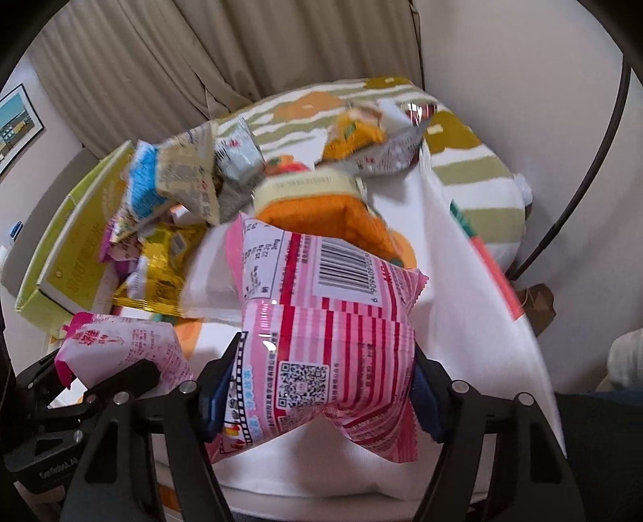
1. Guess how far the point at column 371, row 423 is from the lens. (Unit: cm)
8.6 cm
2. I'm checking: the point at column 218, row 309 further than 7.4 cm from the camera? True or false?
True
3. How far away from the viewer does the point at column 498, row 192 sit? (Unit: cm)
39.3 cm
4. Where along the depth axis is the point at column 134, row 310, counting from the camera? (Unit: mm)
234 mm
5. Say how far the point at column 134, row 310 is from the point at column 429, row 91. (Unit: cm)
139.7 cm
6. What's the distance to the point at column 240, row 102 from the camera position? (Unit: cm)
102.9 cm
